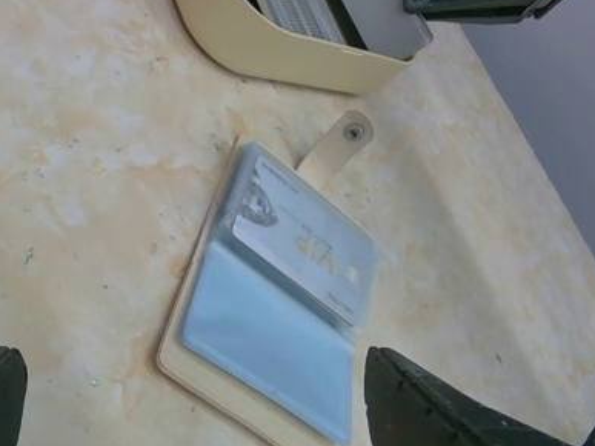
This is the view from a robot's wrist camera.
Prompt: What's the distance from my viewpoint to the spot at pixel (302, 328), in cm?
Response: ~31.5 cm

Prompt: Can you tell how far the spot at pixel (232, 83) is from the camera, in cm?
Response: ~38.9 cm

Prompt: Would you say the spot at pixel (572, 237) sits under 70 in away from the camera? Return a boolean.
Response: true

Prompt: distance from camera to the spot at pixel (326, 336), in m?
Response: ~0.327 m

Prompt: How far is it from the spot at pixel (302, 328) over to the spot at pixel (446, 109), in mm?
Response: ~343 mm

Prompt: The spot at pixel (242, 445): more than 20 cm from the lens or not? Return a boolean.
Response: true

